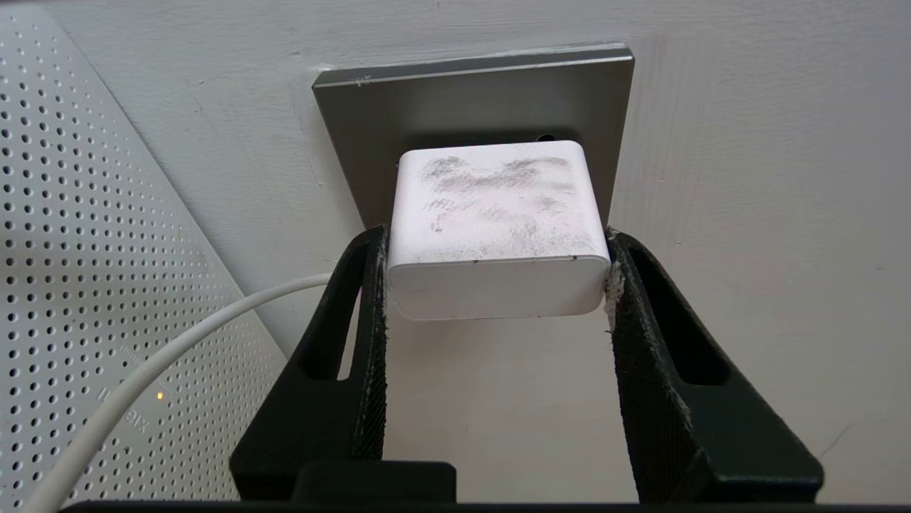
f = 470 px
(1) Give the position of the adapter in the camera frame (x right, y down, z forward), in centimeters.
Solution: (1.0, -0.9, 12.0)
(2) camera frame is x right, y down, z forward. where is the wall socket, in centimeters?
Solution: (0.4, -4.4, 12.8)
